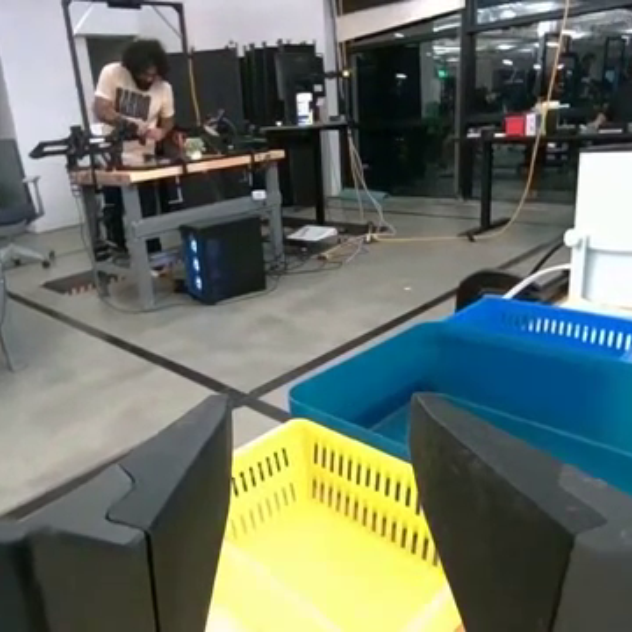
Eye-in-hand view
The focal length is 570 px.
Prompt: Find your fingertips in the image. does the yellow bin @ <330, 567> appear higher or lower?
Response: lower

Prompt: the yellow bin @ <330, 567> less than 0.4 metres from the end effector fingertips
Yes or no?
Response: yes

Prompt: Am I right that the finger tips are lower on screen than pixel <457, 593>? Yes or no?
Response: no

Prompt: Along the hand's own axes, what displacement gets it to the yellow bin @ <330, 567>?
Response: 0.020 metres to the right, 0.177 metres down and 0.150 metres forward

